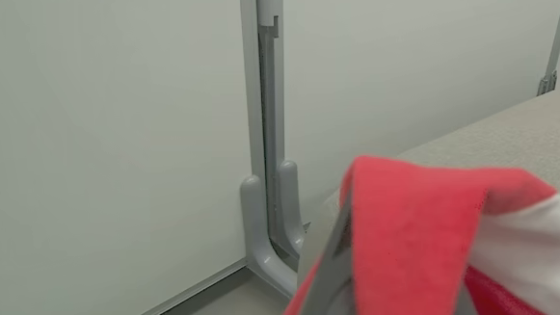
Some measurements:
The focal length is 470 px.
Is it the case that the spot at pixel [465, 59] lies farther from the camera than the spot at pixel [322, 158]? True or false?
True.
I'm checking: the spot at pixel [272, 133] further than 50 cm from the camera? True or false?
True.
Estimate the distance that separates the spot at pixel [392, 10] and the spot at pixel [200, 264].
~58.1 cm.
